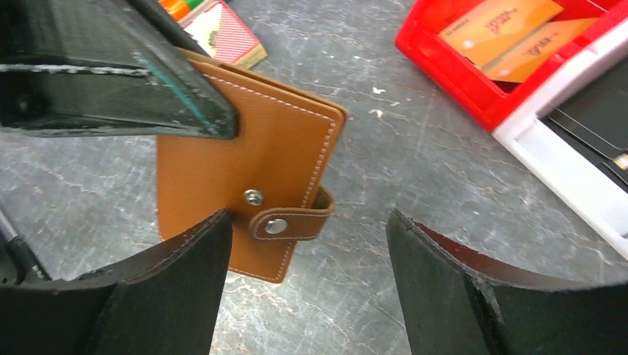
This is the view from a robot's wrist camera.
How far away from the viewer does the surface at 159,295 sit?
Options: 16cm | 8cm
8cm
From the viewpoint of this shot, is the holder at 223,158 under 7.5cm away?
Options: Yes | No
No
I need to know which is nearer the camera, the red patterned box at 223,33 or the surface at 61,63.
Options: the red patterned box at 223,33 | the surface at 61,63
the surface at 61,63
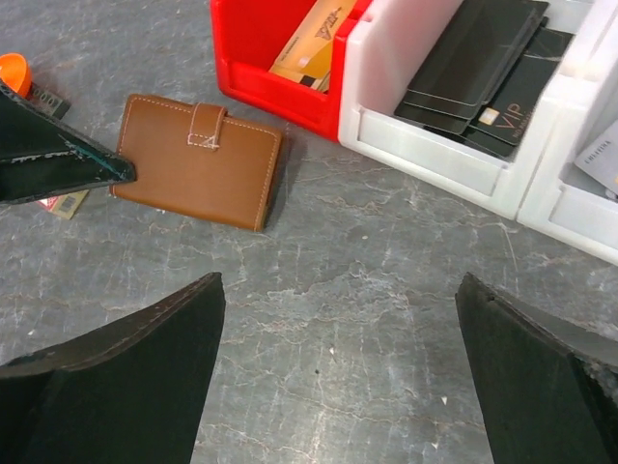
How far away from the viewer does the holder at 198,159 sit?
Options: 81cm | 49cm | 29cm
29cm
From the viewpoint of this shot, is the surface at 449,430 under 29cm away?
Options: Yes | No
Yes
I need to know which is nearer the camera, the surface at 461,240 or the red bin at 257,58.
Options: the surface at 461,240 | the red bin at 257,58
the surface at 461,240
